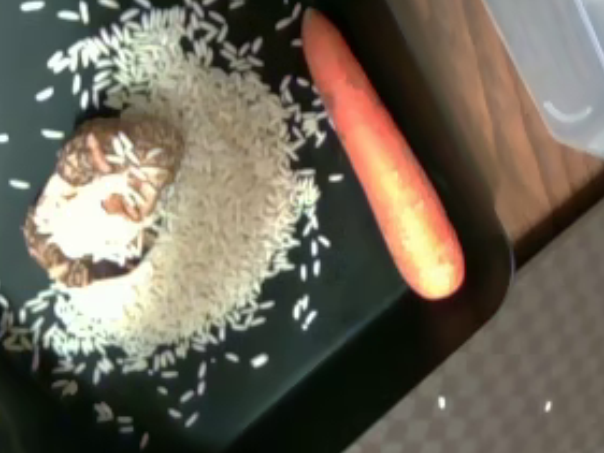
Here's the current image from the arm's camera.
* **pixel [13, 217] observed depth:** 24.9 cm.
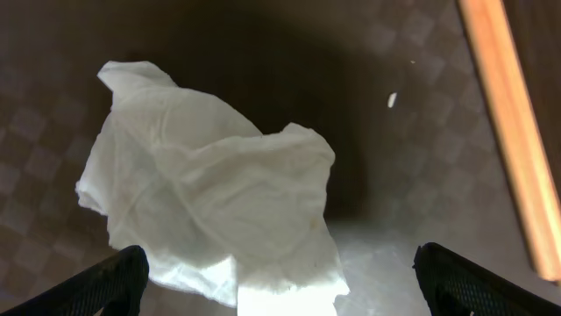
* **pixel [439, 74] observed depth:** 12.6 cm.
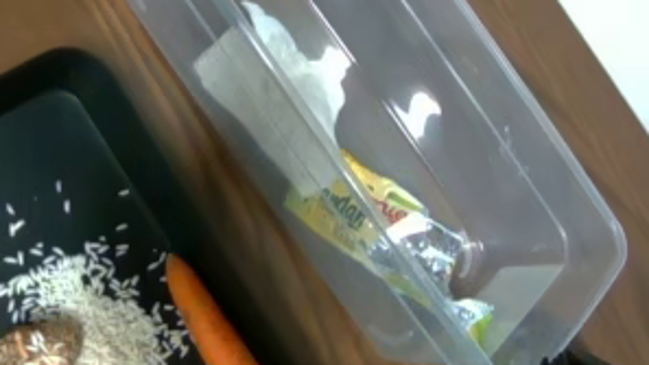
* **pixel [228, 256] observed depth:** 41.2 cm.
